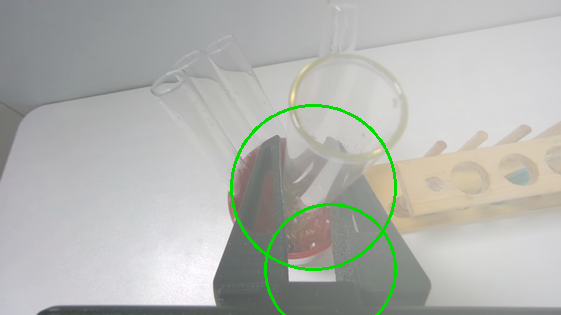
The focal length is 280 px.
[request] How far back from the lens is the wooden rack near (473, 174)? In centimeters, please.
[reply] roughly 18.3 centimetres
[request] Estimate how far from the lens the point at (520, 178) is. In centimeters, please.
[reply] roughly 18.2 centimetres
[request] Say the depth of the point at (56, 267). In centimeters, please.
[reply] roughly 27.5 centimetres
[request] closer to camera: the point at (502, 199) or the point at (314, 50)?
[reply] the point at (502, 199)
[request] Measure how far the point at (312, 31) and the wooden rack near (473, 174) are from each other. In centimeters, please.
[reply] roughly 21.9 centimetres
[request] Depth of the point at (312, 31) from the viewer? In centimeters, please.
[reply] roughly 31.5 centimetres
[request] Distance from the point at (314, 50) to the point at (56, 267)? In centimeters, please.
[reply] roughly 35.9 centimetres
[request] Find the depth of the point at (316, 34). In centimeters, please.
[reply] roughly 31.8 centimetres
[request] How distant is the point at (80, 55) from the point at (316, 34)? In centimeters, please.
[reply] roughly 26.1 centimetres
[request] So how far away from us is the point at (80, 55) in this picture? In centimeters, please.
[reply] roughly 30.7 centimetres
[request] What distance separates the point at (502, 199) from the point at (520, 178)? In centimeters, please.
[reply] roughly 2.5 centimetres
